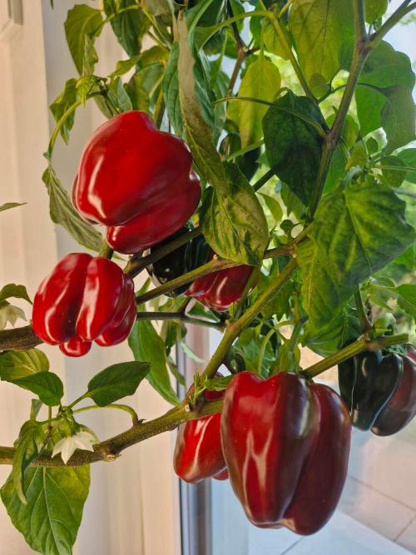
Q1. Who is nearer to the camera, the green leaf at column 196, row 118 or the point at column 308, row 178?
A1. The green leaf at column 196, row 118.

Q2. What's the depth of the ripening pepper at column 285, row 448 in this frame, in cm?
A2. 37.2 centimeters.

Q3. What's the range from the camera to the point at column 267, row 71, in cm?
A3. 51.1 centimeters.

Q4. What distance is the point at column 356, row 368 from the camera at, in cm?
A4. 44.7 centimeters.

Q5. Please estimate how far the point at column 308, row 178 lies from the green leaf at column 196, row 118. [cm]
A5. 11.7 centimeters.

Q6. Can you tell how far the point at column 116, row 279 is from the camera, in cm?
A6. 42.6 centimeters.

